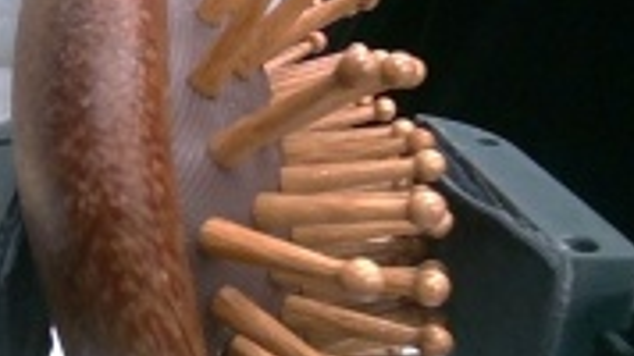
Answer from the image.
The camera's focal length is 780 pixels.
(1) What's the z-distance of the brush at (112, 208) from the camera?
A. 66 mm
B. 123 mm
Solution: A
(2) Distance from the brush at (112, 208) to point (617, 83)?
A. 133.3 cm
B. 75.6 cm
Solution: A
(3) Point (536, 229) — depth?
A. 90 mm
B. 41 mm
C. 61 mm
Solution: A
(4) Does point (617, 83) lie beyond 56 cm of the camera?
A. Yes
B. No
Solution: A
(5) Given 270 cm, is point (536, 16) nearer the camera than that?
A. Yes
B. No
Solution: A
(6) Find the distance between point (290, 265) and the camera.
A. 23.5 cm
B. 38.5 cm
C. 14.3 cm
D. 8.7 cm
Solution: D
